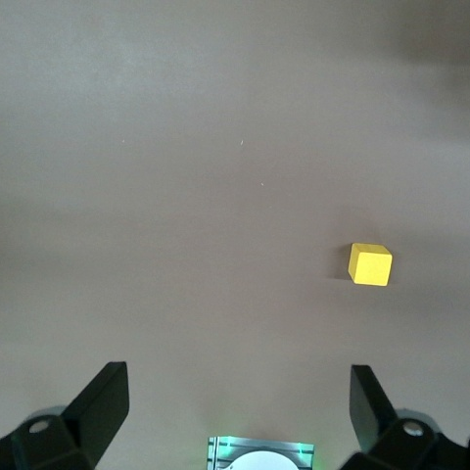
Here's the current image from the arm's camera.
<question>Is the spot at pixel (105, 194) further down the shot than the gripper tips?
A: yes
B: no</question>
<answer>B</answer>
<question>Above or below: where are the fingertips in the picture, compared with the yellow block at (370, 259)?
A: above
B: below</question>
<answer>B</answer>
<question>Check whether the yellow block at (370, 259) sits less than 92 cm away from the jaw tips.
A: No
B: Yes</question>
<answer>B</answer>
